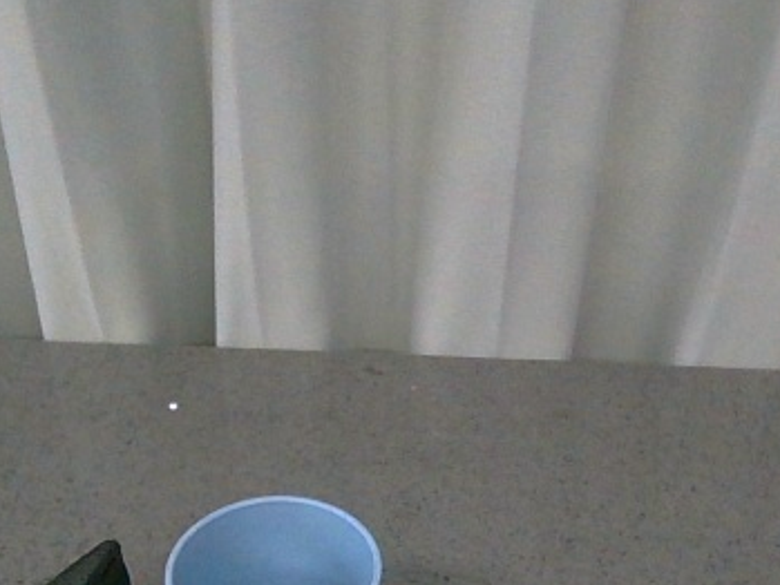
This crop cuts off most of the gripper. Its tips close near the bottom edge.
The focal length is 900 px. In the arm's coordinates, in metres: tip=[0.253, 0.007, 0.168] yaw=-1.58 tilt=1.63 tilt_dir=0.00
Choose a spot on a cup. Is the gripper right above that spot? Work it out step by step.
Cup: pixel (273, 577)
Spot straight below the gripper: below the picture
Gap right in the picture ≈ -0.063 m
Gap up in the picture ≈ 0.226 m
Picture right, in the arm's axes = (cos(yaw), sin(yaw)) = (cos(-1.58), sin(-1.58)) = (-0.009, -1.000)
Picture up, in the arm's axes = (-sin(yaw), cos(yaw)) = (1.000, -0.009)
Move = gap right × picture right + gap up × picture up = -0.063 × (-0.009, -1.000) + 0.226 × (1.000, -0.009) = (0.227, 0.061) m
Target = tip + move = (0.253, 0.007) + (0.227, 0.061) = (0.480, 0.068) m
Length of the move = √(0.227² + 0.061²) = 0.235 m
Lined up (within 0.02 m)? 0.235 ≥ 0.02, so no
